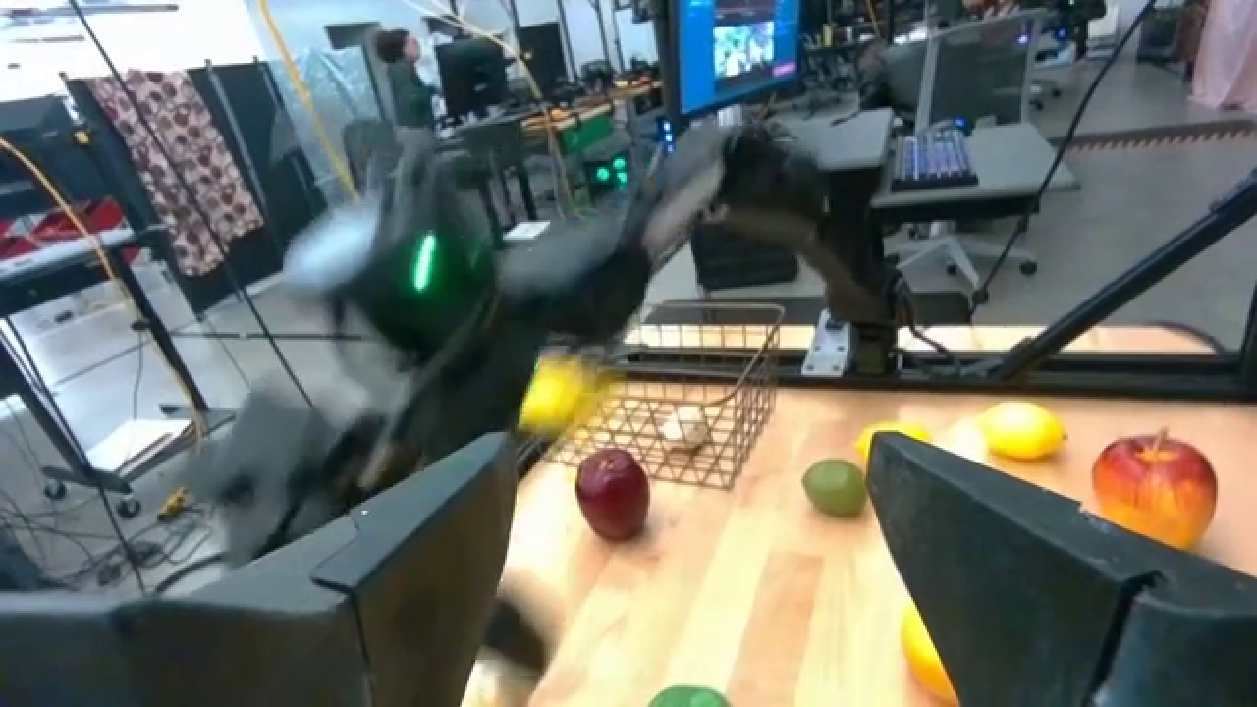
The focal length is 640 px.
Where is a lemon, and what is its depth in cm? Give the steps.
Pixel: (1024, 431)
Edges: (1023, 401), (1023, 460)
Span in the image = 460 - 401 = 59 px
True span ≈ 5.7 cm
Distance from the camera = focal length · true span / span in the image = 640 · 5.7 / 59 = 61.8 cm
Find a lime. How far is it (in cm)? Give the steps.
Pixel: (835, 491)
Edges: (834, 460), (834, 515)
Span in the image = 515 - 460 = 55 px
True span ≈ 5.0 cm
Distance from the camera = focal length · true span / span in the image = 640 · 5.0 / 55 = 58.2 cm
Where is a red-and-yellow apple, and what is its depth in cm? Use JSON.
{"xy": [1153, 480], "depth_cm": 45.8}
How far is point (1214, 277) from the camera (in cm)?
243.0
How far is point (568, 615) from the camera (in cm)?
54.5
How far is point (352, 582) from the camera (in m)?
0.06
